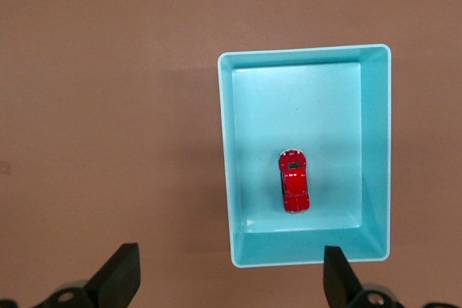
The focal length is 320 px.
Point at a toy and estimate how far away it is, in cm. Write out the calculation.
Pixel: (295, 180)
Endpoints: (290, 149), (298, 212)
Size in the image = √((298 - 290)² + (212 - 149)²) = 64 px
Actual size ≈ 10.7 cm
Distance = focal length · actual size / size in the image = 320 · 10.7 / 64 = 53.5 cm
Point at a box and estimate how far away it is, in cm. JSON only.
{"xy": [376, 145], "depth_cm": 49.7}
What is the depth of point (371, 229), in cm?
53.4
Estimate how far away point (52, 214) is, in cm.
56.7
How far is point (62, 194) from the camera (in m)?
0.562
